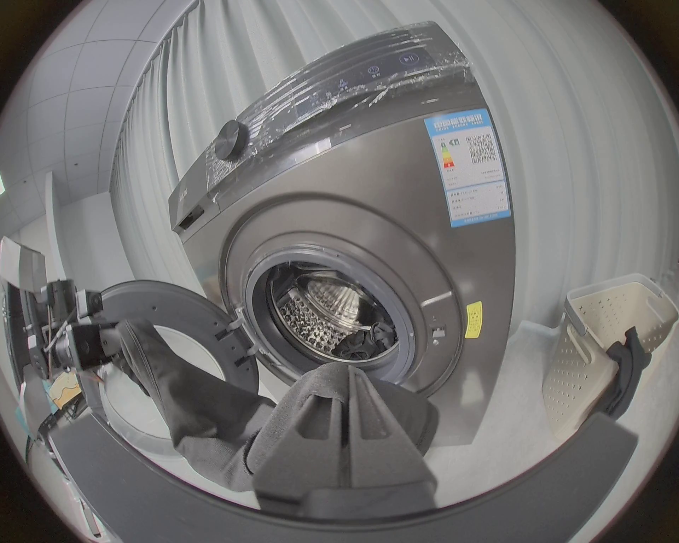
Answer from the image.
Depth of pixel 212,356 from the viewer? [cm] Format: JSON
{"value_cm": 31.8}

Depth of pixel 247,175 from the viewer? [cm] Format: JSON
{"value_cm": 21.6}

Depth of pixel 487,300 from the viewer? [cm] Format: JSON
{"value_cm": 17.8}

Depth of pixel 348,308 from the viewer? [cm] Format: JSON
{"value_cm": 64.8}

Depth of pixel 392,154 from the viewer? [cm] Format: JSON
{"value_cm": 15.7}

